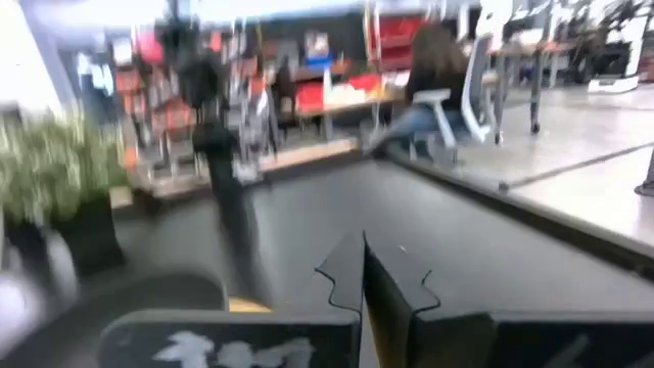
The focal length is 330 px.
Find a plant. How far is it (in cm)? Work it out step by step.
Pixel: (62, 170)
Endpoints: (53, 115), (67, 217)
Apparent size = √((67 - 53)² + (217 - 115)²) = 103 px
Real size ≈ 13.5 cm
Depth = focal length × real size / apparent size = 330 × 13.5 / 103 = 43.3 cm
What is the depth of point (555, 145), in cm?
292.2
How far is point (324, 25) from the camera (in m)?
3.613
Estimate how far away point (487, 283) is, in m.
0.336
